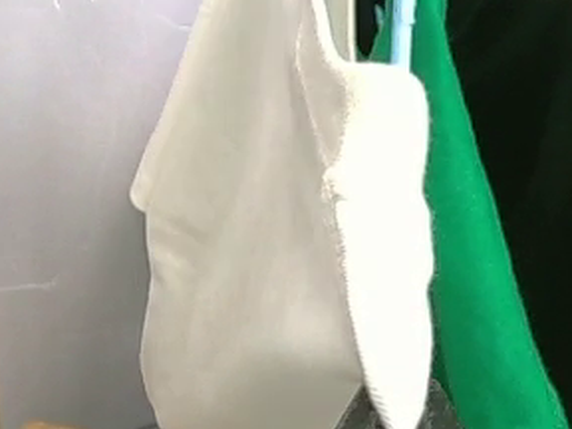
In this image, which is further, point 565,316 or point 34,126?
point 34,126

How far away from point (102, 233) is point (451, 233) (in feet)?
1.437

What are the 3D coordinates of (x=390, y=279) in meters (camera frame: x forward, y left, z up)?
(0.125, -0.017, -0.010)

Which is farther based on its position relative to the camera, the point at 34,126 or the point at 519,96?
the point at 34,126

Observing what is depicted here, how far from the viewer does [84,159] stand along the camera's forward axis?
1.789ft

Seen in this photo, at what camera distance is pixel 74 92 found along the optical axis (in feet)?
1.695

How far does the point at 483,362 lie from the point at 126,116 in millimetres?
417

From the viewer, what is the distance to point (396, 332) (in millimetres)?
120

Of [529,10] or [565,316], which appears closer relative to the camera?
[565,316]

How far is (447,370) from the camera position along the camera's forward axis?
17.2 centimetres

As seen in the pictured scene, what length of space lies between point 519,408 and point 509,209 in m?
0.060

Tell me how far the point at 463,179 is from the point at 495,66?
47 mm

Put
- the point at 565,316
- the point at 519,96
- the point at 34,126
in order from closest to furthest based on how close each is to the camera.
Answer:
the point at 565,316
the point at 519,96
the point at 34,126

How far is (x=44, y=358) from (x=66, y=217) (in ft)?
0.418

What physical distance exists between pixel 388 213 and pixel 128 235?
1.580ft

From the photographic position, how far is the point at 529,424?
0.151 meters

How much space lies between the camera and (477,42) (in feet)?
0.733

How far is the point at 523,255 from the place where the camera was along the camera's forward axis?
183 millimetres

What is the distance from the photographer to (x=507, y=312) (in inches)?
6.48

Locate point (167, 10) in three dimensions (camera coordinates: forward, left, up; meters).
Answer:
(0.517, 0.071, 0.125)

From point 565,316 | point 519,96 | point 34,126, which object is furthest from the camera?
point 34,126

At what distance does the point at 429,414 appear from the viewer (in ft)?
0.383

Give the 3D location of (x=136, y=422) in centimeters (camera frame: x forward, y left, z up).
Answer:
(70.0, 13.1, -18.4)
